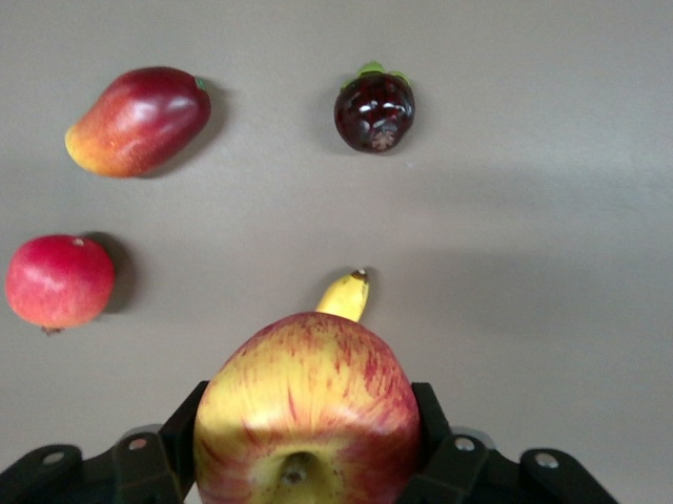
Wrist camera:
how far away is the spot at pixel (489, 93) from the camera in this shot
about 33.0 cm
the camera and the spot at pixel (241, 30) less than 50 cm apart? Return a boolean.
true
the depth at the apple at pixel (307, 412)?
about 10.9 cm
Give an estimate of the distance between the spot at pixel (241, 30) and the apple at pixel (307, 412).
about 32.6 cm
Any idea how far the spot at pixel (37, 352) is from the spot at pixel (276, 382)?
about 41.3 cm
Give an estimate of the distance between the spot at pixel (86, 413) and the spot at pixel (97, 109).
about 30.4 cm
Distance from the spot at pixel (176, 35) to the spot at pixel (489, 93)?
about 26.3 cm
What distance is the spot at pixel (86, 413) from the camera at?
about 41.5 cm
